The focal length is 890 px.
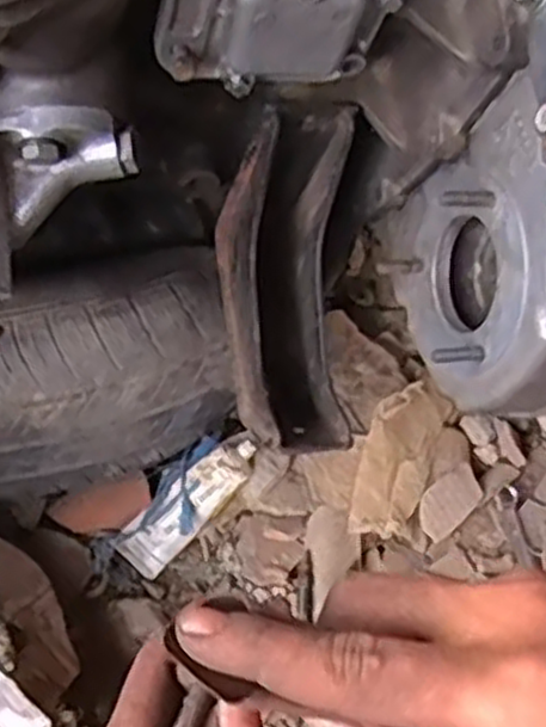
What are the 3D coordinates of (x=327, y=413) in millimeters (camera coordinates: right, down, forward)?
(37, 34, 598)

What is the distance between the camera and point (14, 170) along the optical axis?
0.460 m

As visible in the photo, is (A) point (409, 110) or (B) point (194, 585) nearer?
(A) point (409, 110)

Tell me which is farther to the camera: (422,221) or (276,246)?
(276,246)

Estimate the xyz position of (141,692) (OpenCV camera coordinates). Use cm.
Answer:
(-3.5, 8.7, 23.1)

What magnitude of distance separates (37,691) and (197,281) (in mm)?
304

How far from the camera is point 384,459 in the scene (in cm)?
71.6

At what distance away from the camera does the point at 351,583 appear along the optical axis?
0.814 ft

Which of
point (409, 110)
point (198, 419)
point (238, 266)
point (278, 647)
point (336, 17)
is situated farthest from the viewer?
point (198, 419)

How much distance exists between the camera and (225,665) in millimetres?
225

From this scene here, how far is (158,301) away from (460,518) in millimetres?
309

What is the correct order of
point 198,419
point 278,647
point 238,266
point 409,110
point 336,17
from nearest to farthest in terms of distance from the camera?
1. point 278,647
2. point 336,17
3. point 409,110
4. point 238,266
5. point 198,419

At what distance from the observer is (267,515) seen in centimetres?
69.8

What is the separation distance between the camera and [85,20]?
1.279 feet

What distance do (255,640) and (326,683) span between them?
0.067 feet

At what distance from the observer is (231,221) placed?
0.616m

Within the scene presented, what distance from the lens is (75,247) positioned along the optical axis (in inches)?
25.31

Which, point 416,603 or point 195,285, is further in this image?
point 195,285

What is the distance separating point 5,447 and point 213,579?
0.197 m

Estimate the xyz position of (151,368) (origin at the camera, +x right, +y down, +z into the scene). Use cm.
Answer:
(-8.3, 0.3, 60.7)

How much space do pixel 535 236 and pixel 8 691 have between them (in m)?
0.413

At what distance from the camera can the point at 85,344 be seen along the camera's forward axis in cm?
57.8

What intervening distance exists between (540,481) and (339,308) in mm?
226
